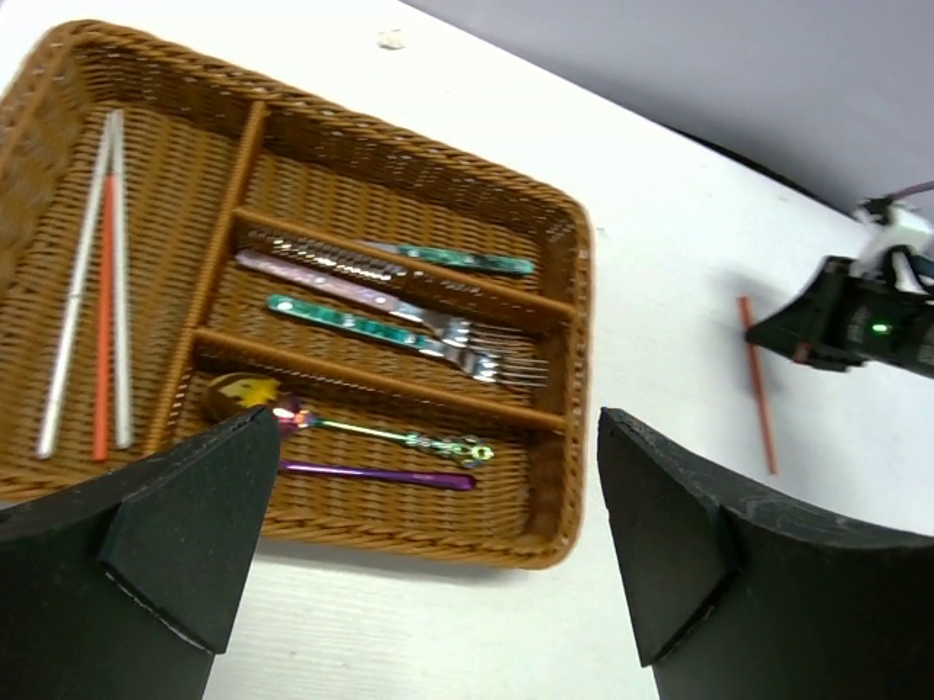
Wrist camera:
1. With x increasing rightward, is the step dx from the wicker tray @ (310, 156) to the image centre positive?
yes
2. If the camera pans right, will the white stick @ (89, 226) drift toward the middle of the frame?
no
